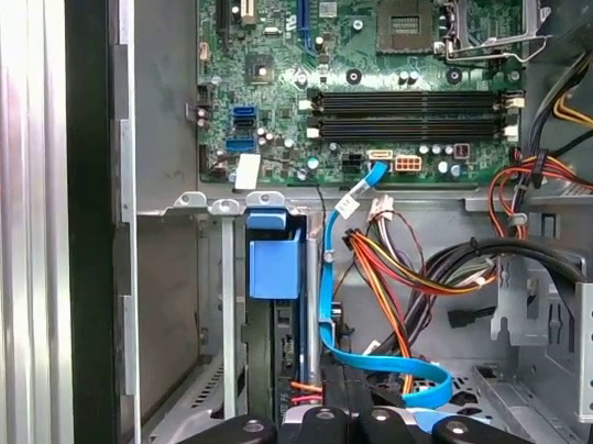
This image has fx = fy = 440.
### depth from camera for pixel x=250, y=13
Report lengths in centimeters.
It's 32.0 centimeters away.

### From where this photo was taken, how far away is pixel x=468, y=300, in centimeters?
Somewhere near 34.1 centimeters.

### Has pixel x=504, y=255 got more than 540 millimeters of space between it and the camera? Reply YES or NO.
NO

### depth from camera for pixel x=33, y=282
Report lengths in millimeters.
About 384 millimeters from the camera.

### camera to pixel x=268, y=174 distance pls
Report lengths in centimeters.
33.8 centimeters from the camera.

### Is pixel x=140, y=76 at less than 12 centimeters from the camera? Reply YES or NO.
NO

